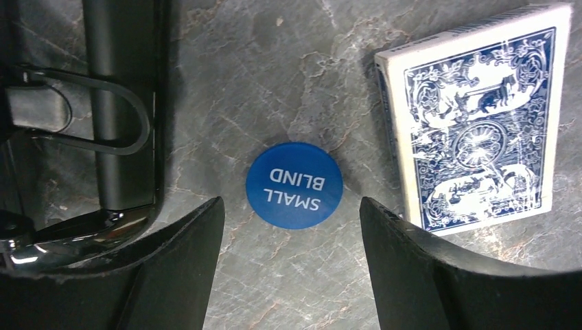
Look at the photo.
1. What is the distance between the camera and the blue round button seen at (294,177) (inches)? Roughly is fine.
around 6 inches
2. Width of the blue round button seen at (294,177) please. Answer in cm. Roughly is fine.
around 5 centimetres
